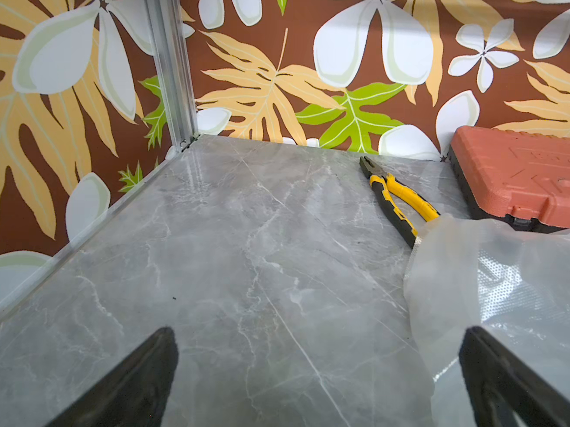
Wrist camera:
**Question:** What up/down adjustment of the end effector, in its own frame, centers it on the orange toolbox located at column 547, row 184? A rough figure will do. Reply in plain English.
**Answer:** The up/down offset of the orange toolbox located at column 547, row 184 from the tool axis, in the gripper's own frame, is 7 cm down.

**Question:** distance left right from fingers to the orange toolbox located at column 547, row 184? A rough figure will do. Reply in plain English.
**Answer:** Seen from the wrist camera, the orange toolbox located at column 547, row 184 is offset from the fingertips by 26 cm to the right.

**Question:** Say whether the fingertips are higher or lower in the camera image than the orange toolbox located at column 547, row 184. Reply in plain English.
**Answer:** In the camera image, the fingertips appear lower than the orange toolbox located at column 547, row 184.

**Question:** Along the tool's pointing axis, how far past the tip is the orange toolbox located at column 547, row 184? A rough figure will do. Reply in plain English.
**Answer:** Moving straight along its axis, the tool tip reaches the level of the orange toolbox located at column 547, row 184 after 23 cm.

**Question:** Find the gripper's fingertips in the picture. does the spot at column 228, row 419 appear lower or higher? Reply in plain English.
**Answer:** The spot at column 228, row 419 is lower in the picture.

